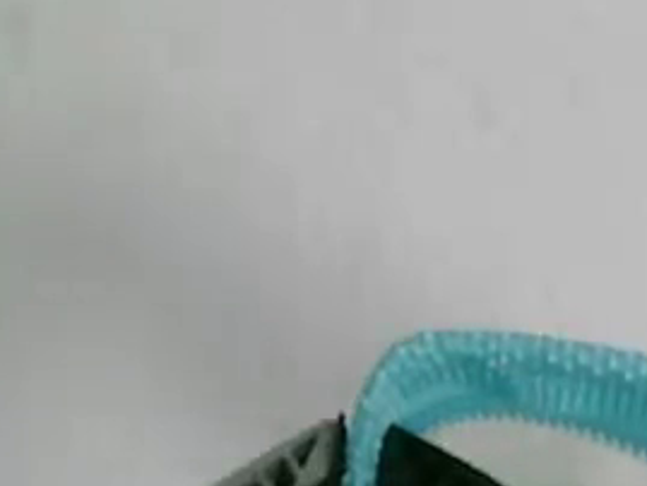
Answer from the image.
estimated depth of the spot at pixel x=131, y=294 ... 30 cm
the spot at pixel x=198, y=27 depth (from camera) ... 31 cm
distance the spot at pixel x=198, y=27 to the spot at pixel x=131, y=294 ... 8 cm
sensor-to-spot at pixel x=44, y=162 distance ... 31 cm
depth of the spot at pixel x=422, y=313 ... 29 cm
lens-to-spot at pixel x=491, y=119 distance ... 29 cm
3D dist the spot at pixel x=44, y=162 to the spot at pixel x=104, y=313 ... 5 cm
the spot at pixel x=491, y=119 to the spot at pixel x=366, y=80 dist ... 4 cm
